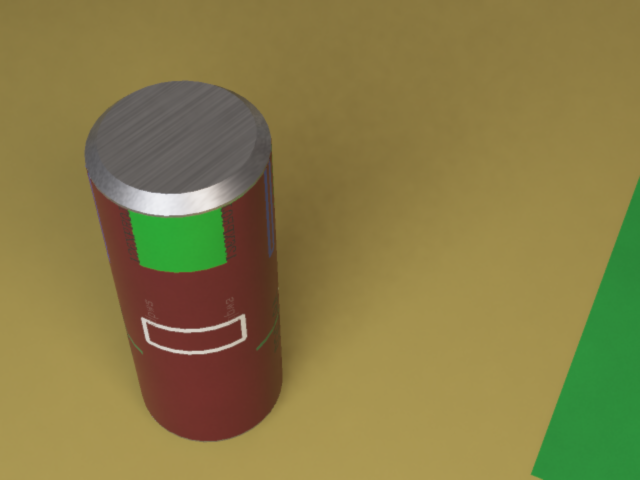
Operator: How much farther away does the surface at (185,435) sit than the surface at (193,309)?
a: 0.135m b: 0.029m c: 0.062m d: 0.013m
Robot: c
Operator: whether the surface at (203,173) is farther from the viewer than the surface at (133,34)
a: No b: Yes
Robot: a
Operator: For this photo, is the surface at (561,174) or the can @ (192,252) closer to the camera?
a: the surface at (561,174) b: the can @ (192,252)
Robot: b
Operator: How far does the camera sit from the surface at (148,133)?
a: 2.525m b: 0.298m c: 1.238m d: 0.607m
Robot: b
